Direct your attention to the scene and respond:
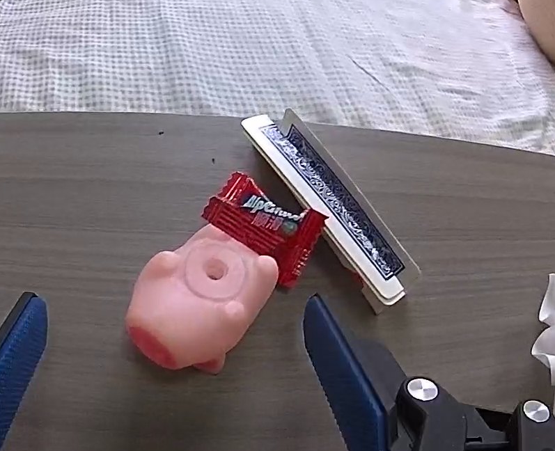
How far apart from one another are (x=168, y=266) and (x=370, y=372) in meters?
0.058

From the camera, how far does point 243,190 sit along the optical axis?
13.6 centimetres

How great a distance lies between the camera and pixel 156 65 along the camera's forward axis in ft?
1.047

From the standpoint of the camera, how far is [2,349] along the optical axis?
0.079 m

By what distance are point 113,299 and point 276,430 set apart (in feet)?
0.222

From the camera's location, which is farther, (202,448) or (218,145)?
(218,145)

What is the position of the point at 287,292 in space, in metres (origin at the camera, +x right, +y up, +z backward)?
(0.004, -0.023, -0.147)

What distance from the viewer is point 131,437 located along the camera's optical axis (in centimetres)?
11.1

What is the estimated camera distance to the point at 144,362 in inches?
4.86

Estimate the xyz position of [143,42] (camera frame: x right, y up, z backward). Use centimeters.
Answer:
(-11.0, 15.8, -33.2)

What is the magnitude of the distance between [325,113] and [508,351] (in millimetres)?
229

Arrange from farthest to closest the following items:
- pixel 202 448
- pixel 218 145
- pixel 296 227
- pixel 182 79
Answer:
pixel 182 79 > pixel 218 145 > pixel 296 227 > pixel 202 448

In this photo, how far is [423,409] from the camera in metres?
0.077

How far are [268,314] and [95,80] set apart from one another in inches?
9.80

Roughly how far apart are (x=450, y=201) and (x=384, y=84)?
0.222 meters

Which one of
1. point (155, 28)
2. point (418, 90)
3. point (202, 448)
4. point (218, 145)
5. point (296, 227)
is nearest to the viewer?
point (202, 448)

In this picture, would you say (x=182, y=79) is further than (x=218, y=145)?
Yes

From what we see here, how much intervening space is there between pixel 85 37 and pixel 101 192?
9.87 inches

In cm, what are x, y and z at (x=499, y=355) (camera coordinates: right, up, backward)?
(9.3, -5.2, -15.2)

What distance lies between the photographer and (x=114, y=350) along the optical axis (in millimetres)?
123

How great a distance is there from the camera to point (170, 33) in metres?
0.340

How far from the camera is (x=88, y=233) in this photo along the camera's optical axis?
0.140 metres

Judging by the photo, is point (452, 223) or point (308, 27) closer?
point (452, 223)
